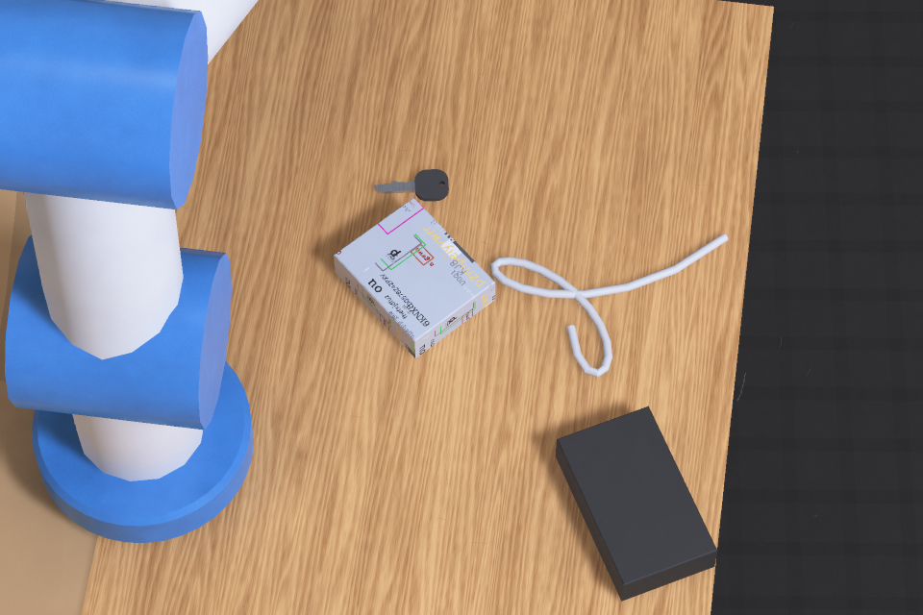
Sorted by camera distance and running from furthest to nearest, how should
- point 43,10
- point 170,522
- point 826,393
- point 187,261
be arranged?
point 826,393, point 170,522, point 187,261, point 43,10

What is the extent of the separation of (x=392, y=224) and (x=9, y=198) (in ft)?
0.882

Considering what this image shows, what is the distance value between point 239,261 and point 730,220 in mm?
336

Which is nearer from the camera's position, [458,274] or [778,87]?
[458,274]

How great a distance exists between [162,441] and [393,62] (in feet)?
1.221

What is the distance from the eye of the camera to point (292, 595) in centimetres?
190.8

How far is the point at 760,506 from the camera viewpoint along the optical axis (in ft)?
9.195

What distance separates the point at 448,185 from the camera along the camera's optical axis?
2.048m

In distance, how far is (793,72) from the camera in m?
3.032

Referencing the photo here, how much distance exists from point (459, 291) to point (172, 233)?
1.044 ft

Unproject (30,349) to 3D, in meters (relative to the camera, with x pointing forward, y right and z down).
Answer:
(1.766, -0.256, 0.025)

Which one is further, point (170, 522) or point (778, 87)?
point (778, 87)

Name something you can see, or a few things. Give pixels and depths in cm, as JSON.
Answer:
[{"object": "box", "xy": [414, 277], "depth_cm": 198.9}]

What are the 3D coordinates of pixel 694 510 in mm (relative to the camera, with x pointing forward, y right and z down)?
(1906, 149, 130)

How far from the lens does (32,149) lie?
1.572 meters

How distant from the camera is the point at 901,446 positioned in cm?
283.3

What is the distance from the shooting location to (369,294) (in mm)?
1985

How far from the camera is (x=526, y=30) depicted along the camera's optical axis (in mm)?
2113
